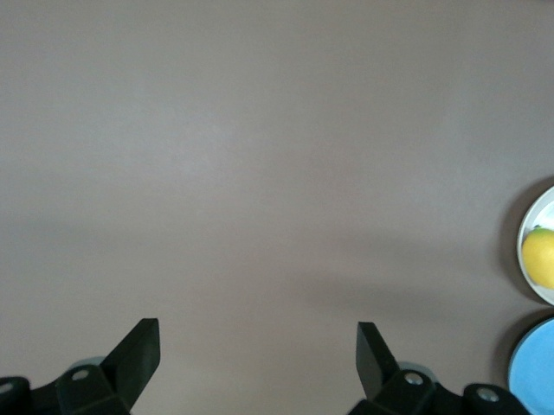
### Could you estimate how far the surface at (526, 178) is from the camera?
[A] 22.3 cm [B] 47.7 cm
[B]

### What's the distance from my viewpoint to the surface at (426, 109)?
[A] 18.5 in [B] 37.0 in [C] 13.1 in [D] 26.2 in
[A]

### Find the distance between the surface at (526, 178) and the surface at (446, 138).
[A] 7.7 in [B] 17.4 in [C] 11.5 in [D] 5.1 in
[D]

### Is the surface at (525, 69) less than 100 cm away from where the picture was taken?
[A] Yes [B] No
[A]

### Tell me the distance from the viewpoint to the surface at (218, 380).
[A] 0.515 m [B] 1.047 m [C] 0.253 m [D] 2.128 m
[A]

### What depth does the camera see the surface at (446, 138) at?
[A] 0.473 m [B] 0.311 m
[A]

